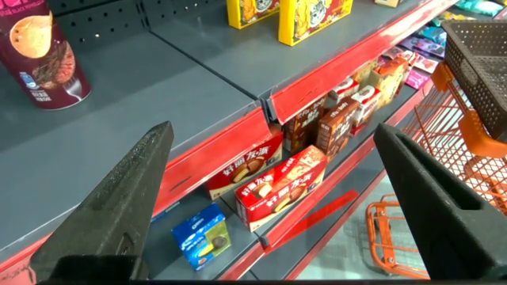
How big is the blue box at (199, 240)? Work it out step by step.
Real size ≈ 9.1 cm
Edges: (182, 251), (225, 224)
Size in the image = √((225 - 182)² + (251 - 224)²) = 51 px
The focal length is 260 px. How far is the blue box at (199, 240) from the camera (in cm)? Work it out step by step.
Depth = focal length · real size / size in the image = 260 · 9.1 / 51 = 46.4 cm
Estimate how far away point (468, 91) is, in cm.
46.3
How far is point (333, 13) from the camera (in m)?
0.418
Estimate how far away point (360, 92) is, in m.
0.734
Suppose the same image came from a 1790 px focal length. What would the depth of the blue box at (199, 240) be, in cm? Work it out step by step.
Depth = focal length · real size / size in the image = 1790 · 9.1 / 51 = 319.4 cm
